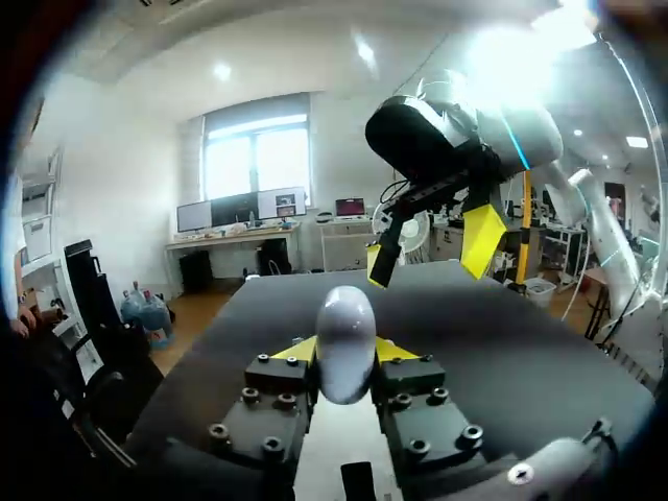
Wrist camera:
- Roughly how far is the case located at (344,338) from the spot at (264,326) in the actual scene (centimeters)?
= 34.0
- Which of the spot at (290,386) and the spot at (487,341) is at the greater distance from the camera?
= spot at (487,341)
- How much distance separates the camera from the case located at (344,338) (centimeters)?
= 8.0
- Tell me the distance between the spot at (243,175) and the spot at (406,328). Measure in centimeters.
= 292.3
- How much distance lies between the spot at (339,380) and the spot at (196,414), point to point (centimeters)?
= 22.7
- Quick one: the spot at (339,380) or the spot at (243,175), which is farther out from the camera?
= spot at (243,175)
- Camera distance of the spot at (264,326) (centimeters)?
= 37.1
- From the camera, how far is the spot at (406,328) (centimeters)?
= 34.0
